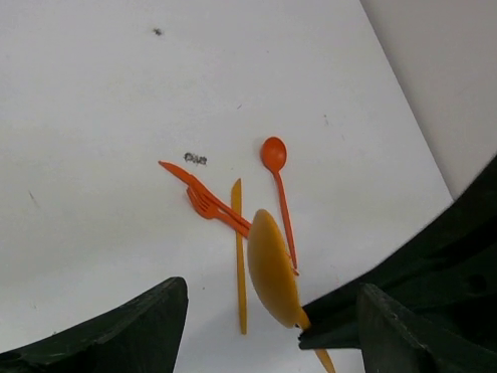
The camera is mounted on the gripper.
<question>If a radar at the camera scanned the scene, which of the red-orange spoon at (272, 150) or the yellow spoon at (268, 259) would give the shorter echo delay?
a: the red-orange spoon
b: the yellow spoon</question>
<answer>b</answer>
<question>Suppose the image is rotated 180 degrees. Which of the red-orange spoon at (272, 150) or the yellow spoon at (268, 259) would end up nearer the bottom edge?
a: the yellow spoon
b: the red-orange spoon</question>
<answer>b</answer>
